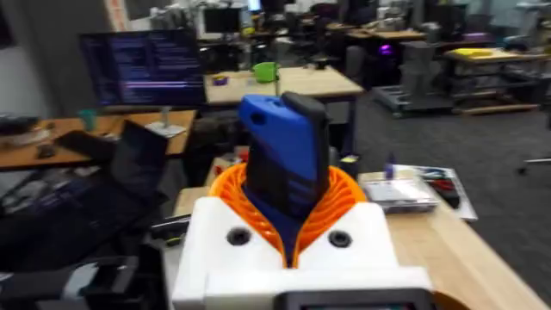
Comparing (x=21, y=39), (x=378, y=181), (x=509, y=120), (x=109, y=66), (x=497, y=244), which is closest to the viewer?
(x=378, y=181)

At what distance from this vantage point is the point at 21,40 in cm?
267.5

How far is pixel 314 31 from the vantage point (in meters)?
4.526

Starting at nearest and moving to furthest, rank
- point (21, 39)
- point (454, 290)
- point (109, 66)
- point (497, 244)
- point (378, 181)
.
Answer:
point (454, 290) → point (378, 181) → point (109, 66) → point (497, 244) → point (21, 39)

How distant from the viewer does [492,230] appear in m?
2.007

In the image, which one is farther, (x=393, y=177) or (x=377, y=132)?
(x=377, y=132)

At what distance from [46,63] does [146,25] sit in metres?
0.927

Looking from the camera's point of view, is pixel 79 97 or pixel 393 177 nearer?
pixel 393 177

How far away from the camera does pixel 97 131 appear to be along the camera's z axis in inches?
63.18

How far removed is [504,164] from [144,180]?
3036 millimetres

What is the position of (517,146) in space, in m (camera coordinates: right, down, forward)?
(2.362, -0.037, 3.108)

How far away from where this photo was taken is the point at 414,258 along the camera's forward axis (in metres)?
0.733

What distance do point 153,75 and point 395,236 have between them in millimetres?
1300

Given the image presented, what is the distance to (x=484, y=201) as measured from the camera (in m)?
2.288

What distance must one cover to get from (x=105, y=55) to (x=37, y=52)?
5.933ft

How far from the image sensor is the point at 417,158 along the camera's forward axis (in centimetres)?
291.3

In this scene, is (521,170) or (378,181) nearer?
(378,181)

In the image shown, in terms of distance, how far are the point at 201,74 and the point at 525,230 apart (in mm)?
2187

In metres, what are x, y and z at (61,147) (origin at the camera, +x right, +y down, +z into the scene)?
(-0.995, -0.013, 1.437)

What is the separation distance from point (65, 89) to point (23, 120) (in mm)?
1562

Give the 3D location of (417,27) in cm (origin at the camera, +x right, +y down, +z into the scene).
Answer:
(183.0, -163.1, 414.7)

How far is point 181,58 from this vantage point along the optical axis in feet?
4.832

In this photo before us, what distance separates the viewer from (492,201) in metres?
2.297
